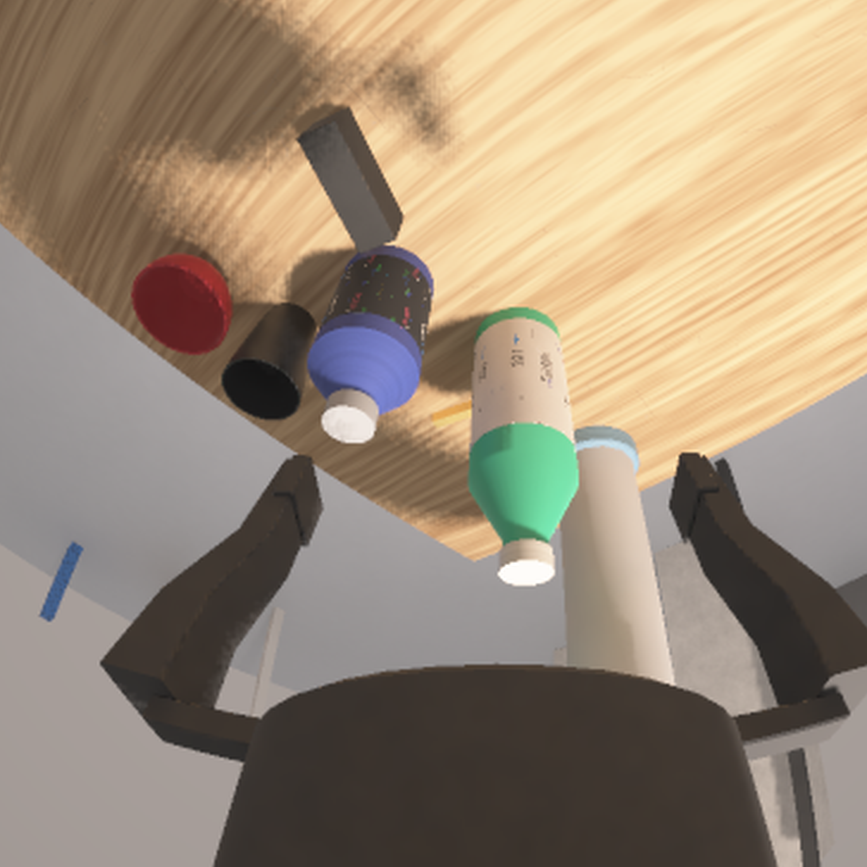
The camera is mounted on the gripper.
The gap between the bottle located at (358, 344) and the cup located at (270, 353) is 2.8 cm.
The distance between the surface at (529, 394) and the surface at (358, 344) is 11.0 cm.
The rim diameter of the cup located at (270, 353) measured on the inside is 5.9 cm.
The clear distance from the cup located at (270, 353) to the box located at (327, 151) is 8.7 cm.
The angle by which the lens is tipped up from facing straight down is 48°.
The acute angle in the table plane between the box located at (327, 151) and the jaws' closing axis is 71°.
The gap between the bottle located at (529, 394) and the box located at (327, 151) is 10.2 cm.
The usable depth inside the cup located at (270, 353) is 7.6 cm.
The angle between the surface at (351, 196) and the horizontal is 0°.
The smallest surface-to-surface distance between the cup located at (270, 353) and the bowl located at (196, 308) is 1.5 cm.
